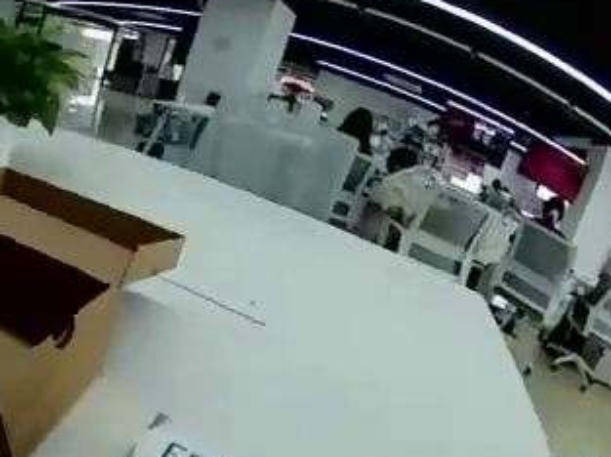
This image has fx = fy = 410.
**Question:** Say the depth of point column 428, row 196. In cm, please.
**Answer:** I'd estimate 237.7 centimeters.

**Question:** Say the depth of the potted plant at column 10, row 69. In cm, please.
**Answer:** I'd estimate 60.2 centimeters.

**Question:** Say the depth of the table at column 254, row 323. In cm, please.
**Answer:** I'd estimate 51.4 centimeters.

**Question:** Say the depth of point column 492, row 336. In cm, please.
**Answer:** I'd estimate 78.9 centimeters.

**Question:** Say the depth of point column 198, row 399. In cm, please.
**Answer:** I'd estimate 35.1 centimeters.

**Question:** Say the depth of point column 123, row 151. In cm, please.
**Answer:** I'd estimate 112.0 centimeters.

